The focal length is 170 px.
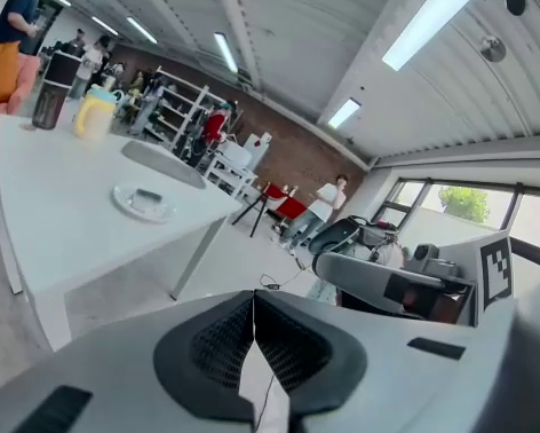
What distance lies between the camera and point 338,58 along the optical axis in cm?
186.8

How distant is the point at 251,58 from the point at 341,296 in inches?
160.08

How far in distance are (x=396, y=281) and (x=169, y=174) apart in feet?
2.202

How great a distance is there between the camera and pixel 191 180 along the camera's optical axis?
644 mm

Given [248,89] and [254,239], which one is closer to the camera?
[254,239]

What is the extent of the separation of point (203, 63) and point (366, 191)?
17.172 feet

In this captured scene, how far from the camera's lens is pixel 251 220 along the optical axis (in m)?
3.119

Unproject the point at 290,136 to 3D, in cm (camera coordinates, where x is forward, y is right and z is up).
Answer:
(387.5, 50.1, 188.9)

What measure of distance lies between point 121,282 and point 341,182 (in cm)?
299.0

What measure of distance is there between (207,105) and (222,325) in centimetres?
462.8

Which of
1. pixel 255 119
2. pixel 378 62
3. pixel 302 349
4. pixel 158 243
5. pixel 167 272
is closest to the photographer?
pixel 302 349

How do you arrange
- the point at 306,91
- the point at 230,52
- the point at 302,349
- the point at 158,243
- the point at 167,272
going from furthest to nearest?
the point at 306,91, the point at 230,52, the point at 167,272, the point at 158,243, the point at 302,349

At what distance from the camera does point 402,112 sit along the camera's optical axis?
6.733ft

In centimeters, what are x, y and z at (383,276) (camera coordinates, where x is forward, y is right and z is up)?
(12.0, 8.8, -4.7)

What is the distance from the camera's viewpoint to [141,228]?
274 millimetres

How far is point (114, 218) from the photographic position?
24.3cm

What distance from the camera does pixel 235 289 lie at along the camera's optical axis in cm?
141.2

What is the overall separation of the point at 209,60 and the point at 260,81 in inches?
55.04

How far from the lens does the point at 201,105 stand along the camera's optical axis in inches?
137.48

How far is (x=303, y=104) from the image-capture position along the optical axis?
11.790 feet

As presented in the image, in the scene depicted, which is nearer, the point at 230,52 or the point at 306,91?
the point at 230,52

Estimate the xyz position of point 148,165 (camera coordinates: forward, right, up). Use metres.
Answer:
(0.500, -0.422, 0.174)

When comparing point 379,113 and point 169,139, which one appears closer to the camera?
point 379,113
